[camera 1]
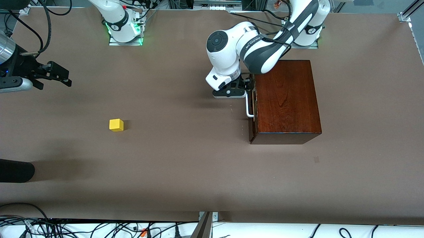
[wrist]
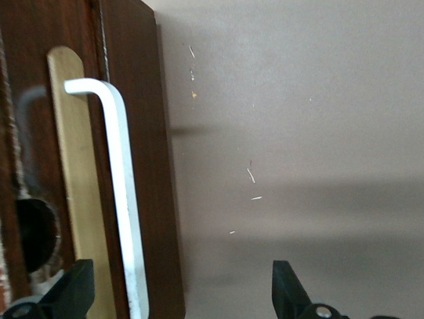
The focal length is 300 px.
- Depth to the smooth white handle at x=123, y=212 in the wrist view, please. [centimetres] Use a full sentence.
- The distance from the camera to the smooth white handle at x=123, y=212 in the wrist view is 17.7 cm.
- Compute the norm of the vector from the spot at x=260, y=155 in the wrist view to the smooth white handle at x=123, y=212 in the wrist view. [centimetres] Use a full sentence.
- Measured point to point, the spot at x=260, y=155 in the wrist view and the smooth white handle at x=123, y=212 in the wrist view are 17.3 cm apart.
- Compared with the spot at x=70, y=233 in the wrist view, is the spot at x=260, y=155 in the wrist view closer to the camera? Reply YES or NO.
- NO
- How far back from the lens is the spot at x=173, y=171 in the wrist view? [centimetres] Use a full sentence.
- The distance from the camera to the spot at x=173, y=171 in the wrist view comes out to 33.7 cm.
